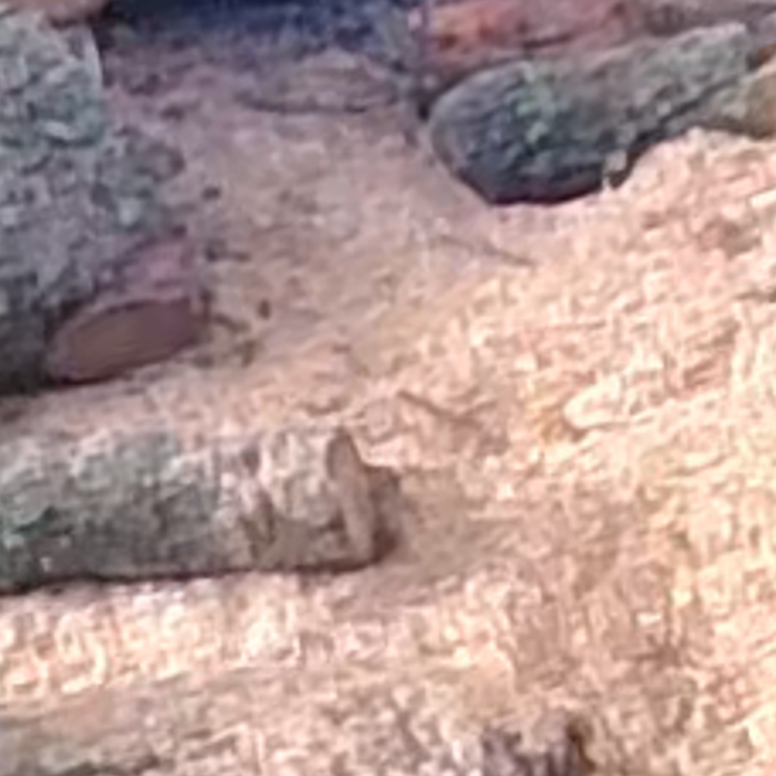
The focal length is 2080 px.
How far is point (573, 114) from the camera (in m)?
1.319
